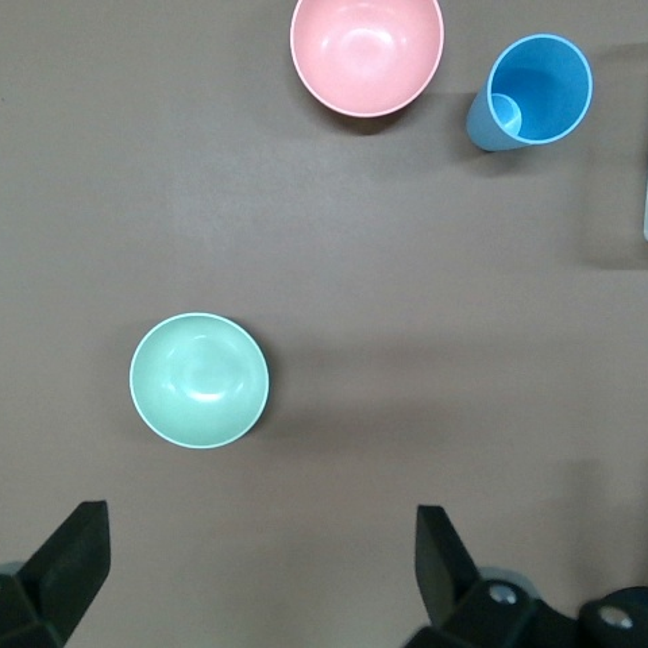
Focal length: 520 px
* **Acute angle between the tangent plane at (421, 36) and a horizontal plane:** 33°
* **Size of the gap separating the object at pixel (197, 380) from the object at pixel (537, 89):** 28.4 cm
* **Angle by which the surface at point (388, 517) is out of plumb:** 90°
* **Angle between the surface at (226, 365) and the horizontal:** 6°
